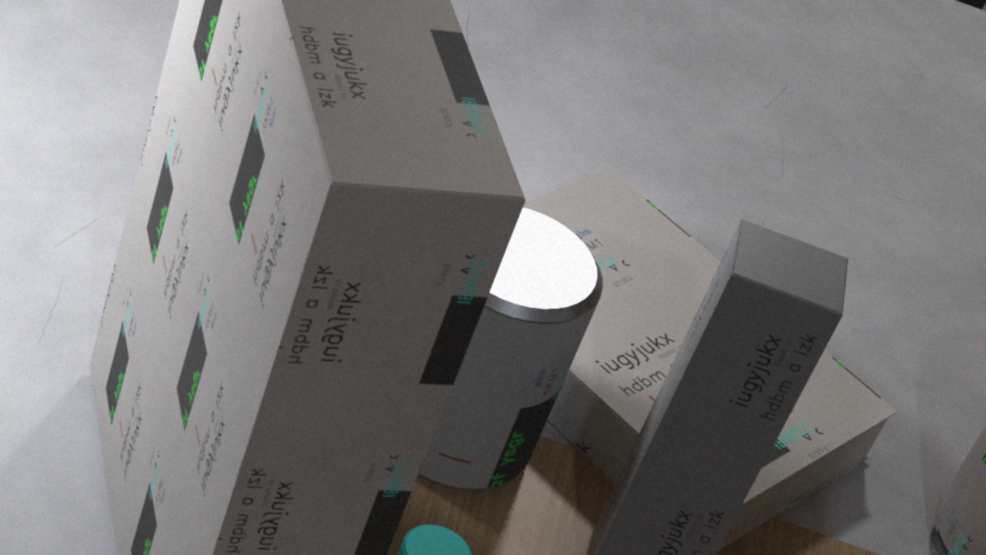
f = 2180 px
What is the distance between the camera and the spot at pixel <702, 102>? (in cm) ~127.2 cm
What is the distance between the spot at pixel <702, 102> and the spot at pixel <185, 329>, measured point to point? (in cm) ~54.4 cm
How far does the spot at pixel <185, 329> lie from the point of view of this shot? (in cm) ~79.6 cm
